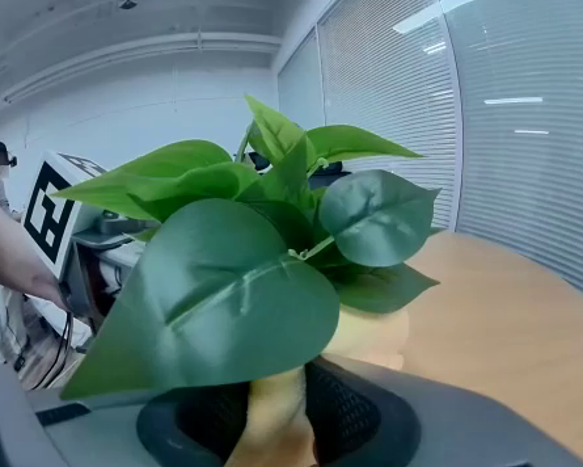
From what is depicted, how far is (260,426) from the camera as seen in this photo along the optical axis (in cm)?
7.6

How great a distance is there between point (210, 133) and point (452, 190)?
105.94 inches

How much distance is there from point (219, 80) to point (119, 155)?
1.685 m

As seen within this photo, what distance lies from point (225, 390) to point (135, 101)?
11.196 feet

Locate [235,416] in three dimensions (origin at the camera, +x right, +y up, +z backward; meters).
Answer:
(-0.027, -0.089, -0.072)

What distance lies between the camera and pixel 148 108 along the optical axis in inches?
82.55

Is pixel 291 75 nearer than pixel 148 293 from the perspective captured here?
No

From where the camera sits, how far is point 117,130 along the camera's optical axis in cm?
200.9

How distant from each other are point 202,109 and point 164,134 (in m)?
0.603

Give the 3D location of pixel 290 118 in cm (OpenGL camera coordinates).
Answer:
(-0.5, 139.4, -226.6)

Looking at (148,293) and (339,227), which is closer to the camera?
(148,293)

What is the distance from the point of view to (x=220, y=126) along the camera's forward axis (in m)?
2.433

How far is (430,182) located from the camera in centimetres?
85.8

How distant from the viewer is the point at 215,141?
2.455m

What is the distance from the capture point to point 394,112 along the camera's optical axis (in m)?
0.977

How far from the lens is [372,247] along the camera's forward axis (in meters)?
0.104

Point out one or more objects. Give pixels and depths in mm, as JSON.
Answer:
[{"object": "yellow cloth", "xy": [274, 416], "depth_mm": 78}]

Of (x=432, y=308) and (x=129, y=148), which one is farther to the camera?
(x=129, y=148)
